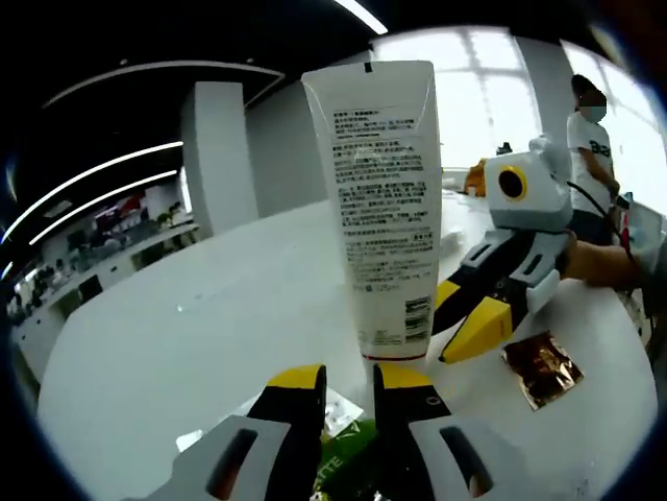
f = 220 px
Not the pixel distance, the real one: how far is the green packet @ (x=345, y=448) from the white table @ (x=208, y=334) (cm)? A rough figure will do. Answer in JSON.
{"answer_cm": 20}

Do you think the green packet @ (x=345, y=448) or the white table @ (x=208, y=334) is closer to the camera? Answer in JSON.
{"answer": "green packet"}

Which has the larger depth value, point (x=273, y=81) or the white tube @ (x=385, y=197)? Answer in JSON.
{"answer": "point (x=273, y=81)"}

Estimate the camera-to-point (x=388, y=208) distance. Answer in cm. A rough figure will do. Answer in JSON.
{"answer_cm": 8}

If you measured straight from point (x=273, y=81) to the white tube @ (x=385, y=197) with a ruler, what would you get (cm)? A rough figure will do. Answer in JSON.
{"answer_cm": 380}

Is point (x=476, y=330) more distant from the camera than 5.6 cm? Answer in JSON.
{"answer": true}

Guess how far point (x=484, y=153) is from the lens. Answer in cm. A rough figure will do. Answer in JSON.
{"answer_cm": 169}

